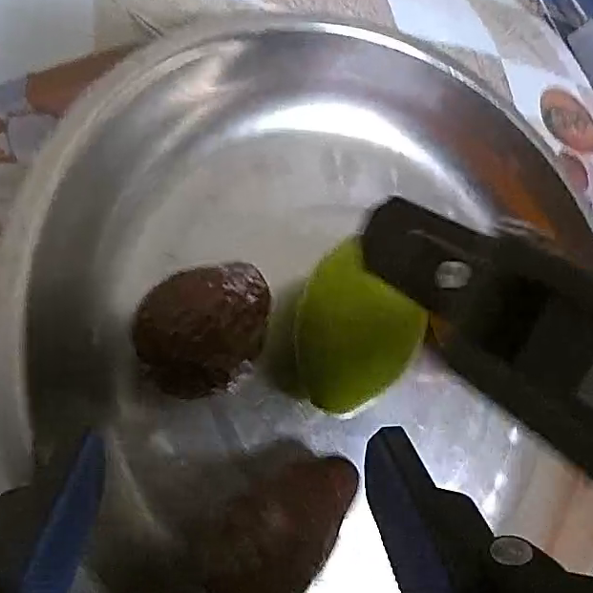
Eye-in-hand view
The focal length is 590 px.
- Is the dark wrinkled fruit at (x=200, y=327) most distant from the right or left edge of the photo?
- right
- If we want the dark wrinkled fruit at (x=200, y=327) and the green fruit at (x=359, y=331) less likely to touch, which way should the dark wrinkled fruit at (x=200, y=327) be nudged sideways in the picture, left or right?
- left
